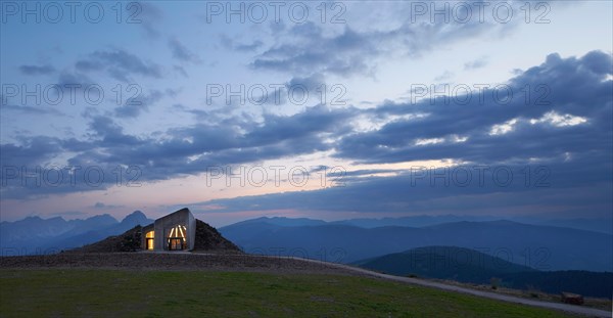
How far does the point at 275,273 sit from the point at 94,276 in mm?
12095

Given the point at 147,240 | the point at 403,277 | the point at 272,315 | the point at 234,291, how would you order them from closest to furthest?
the point at 272,315
the point at 234,291
the point at 403,277
the point at 147,240

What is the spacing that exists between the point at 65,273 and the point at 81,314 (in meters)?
11.6

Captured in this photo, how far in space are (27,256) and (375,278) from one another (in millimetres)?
29429

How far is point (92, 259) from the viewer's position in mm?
34812

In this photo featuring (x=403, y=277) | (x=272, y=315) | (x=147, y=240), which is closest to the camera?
(x=272, y=315)

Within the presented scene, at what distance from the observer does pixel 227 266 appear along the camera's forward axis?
34.2 meters

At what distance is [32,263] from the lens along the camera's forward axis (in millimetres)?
31625

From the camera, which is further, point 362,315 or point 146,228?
point 146,228

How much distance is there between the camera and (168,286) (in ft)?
76.6

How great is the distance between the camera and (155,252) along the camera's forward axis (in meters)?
47.4

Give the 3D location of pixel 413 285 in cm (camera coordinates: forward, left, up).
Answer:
(3300, -817, -970)

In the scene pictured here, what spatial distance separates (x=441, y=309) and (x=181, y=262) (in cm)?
2023

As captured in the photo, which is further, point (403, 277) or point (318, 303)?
point (403, 277)

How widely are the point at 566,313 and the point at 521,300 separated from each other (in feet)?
14.4

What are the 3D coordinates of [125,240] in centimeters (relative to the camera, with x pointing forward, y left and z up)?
(5375, 2261, -1019)

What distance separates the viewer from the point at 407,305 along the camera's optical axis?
24.8 meters

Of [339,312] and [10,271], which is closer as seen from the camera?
[339,312]

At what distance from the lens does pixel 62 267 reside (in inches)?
1164

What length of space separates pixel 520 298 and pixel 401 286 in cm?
961

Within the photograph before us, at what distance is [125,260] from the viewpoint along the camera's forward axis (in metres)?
34.6

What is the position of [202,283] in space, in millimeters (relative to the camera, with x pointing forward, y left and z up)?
(25078, 6031, -7250)

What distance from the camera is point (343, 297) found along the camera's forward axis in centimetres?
2481
